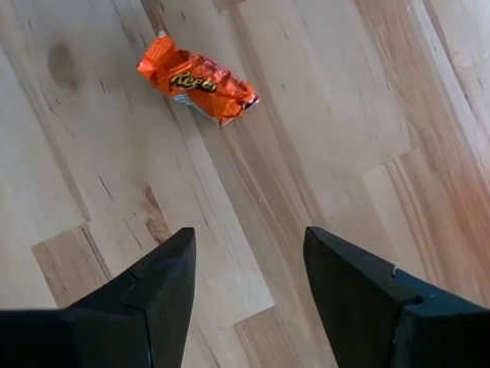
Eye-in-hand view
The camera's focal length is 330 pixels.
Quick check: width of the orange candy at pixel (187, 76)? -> 3.1 cm
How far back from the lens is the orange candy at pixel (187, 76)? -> 20.1 cm
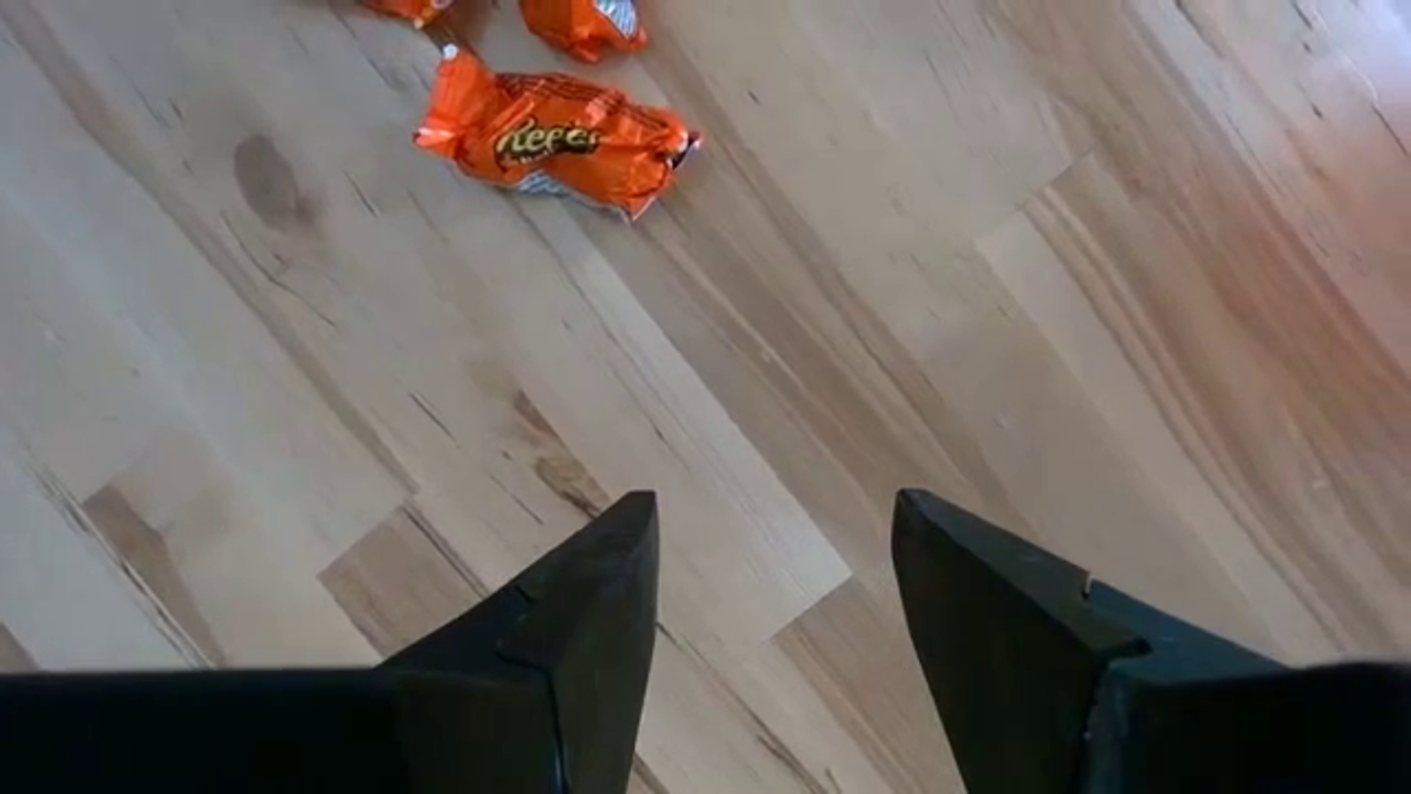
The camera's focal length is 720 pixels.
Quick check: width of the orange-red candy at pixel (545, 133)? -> 3.2 cm
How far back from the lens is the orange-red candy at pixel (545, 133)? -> 19.2 cm
